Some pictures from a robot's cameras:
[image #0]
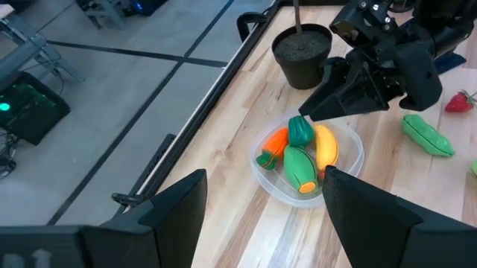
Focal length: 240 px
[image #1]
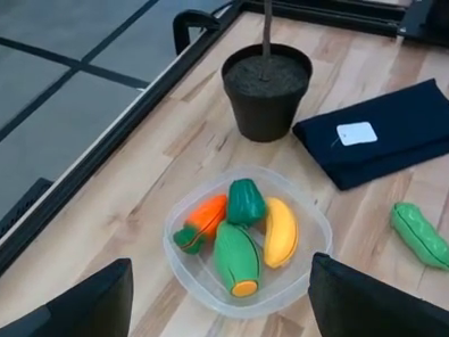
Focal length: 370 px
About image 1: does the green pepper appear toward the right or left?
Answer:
right
